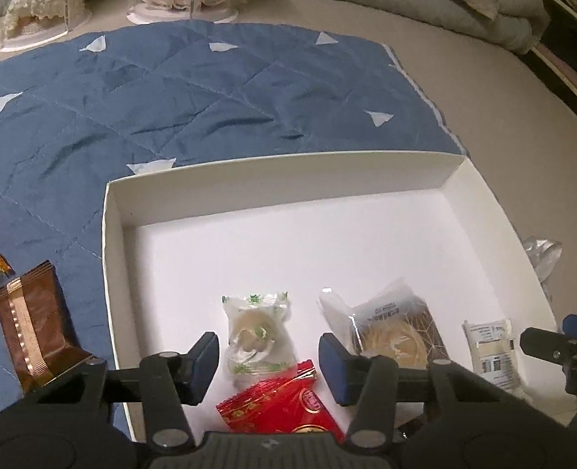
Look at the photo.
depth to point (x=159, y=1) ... 16.5 inches
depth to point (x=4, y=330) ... 6.1 inches
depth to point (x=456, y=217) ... 12.6 inches
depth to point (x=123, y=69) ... 12.4 inches
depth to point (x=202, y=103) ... 12.2 inches
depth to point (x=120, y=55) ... 12.9 inches
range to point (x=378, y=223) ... 11.2 inches
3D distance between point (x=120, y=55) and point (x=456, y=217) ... 16.8 inches
